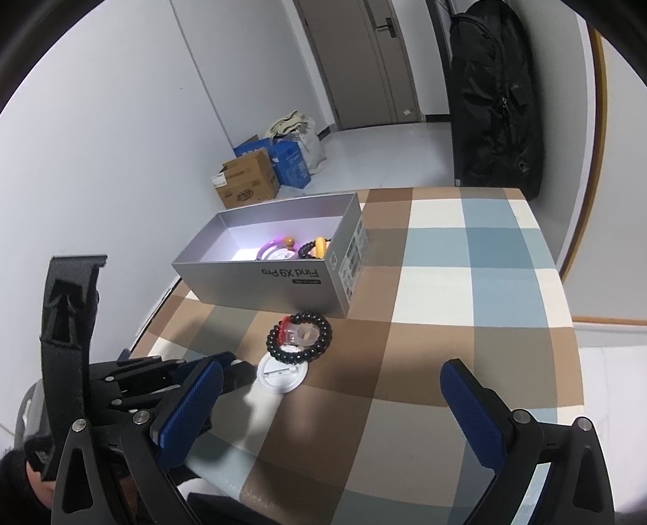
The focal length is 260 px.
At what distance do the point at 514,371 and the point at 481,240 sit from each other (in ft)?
0.45

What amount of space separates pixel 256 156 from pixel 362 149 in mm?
981

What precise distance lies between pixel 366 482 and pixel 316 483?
3.0 centimetres

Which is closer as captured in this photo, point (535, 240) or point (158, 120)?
point (535, 240)

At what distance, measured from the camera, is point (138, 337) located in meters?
0.84

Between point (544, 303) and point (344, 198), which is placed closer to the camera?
point (544, 303)

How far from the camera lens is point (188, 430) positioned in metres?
0.07

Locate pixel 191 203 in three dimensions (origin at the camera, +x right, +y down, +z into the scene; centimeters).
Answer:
(-62.1, -28.7, 109.9)

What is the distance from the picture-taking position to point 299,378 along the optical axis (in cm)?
17.2

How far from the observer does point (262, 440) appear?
5.63 inches

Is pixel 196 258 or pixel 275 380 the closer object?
pixel 275 380

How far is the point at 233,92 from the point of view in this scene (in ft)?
4.09

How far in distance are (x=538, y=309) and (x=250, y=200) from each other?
1.20 m

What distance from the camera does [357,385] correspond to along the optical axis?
0.16 m

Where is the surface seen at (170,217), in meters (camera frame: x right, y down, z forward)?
(-0.673, -0.212, 1.000)

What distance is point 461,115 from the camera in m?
0.38

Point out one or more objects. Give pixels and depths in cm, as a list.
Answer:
- black backpack (491, 96): 29.6 cm

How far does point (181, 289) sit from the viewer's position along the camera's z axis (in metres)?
0.31
